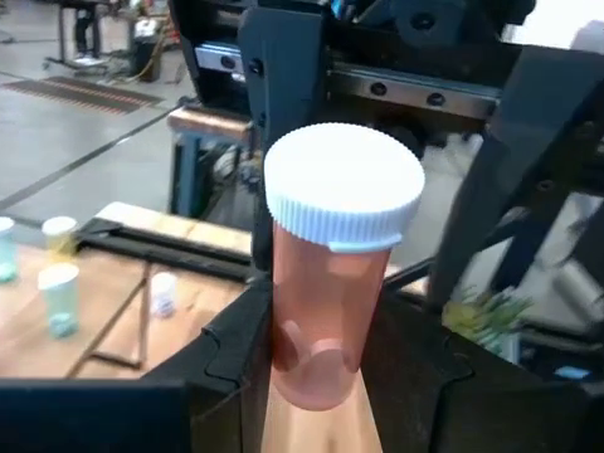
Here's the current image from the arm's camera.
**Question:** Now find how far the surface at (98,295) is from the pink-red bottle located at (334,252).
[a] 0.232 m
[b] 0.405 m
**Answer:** b

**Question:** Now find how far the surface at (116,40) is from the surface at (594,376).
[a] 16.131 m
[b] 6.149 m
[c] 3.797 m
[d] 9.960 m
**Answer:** b

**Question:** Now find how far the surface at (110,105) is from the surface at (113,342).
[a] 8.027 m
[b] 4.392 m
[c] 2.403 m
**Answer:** b

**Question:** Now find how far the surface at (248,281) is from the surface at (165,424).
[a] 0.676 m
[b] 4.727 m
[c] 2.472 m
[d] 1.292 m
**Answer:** a

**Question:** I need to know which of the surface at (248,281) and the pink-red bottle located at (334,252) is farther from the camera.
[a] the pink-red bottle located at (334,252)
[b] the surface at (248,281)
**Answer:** b

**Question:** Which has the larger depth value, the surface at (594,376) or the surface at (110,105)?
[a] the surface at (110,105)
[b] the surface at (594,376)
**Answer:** a

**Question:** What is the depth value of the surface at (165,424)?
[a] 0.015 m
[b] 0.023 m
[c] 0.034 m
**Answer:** c

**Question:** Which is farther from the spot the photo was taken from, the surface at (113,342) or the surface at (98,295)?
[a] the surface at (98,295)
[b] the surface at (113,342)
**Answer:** b

